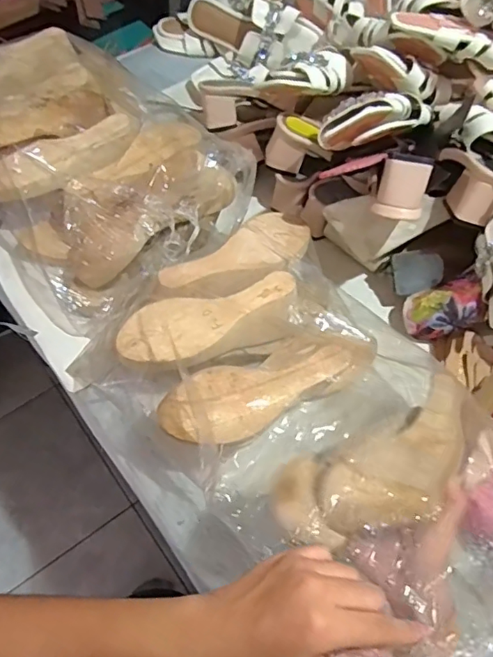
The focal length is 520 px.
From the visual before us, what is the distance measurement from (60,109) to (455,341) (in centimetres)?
58.7

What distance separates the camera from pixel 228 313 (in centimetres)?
56.9

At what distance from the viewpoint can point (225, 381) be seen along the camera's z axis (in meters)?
0.511

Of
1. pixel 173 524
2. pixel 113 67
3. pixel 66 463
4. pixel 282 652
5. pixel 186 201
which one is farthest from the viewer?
pixel 66 463

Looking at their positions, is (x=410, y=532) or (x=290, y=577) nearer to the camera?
(x=290, y=577)

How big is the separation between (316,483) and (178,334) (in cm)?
21.1

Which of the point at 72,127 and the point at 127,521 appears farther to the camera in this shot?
the point at 127,521

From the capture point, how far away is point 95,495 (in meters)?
1.326

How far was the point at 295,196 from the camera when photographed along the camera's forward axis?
0.759 metres

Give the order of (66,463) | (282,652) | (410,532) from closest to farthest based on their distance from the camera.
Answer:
1. (282,652)
2. (410,532)
3. (66,463)

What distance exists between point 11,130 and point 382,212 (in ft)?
1.492

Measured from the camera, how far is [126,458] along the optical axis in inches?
23.74

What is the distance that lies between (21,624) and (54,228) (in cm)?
52.4

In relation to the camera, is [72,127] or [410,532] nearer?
[410,532]

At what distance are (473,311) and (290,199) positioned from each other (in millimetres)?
296

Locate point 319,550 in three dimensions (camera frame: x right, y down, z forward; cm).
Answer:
(4.8, 14.9, 34.3)

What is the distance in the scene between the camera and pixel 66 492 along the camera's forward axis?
4.369ft

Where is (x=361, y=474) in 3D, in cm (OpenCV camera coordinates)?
(9.0, 11.4, 40.5)

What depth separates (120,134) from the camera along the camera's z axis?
2.267 feet

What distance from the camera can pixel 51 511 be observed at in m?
1.302

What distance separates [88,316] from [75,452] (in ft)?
2.798

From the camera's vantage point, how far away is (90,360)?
62.1 centimetres

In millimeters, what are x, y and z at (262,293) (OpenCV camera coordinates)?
(17, -38, 585)
